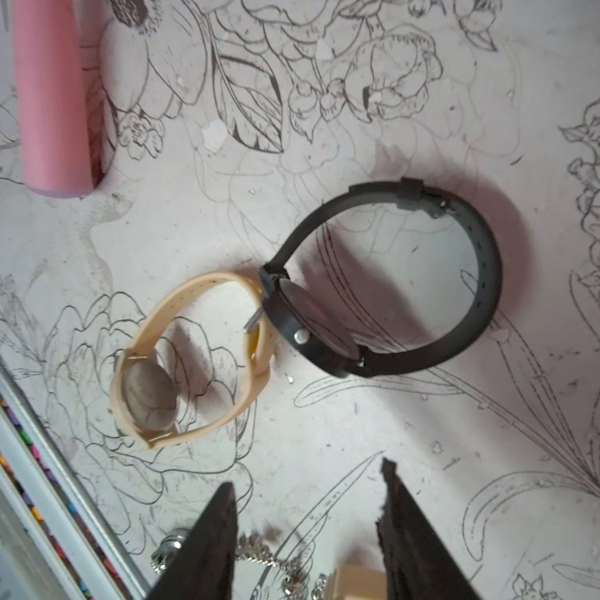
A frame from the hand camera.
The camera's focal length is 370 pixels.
is the black watch at (305, 323) thinner than 10 centimeters across
A. Yes
B. No
Answer:
A. Yes
i need the depth for the black watch at (305, 323)
A. 10.8 centimeters
B. 6.2 centimeters
C. 3.6 centimeters
Answer:
A. 10.8 centimeters
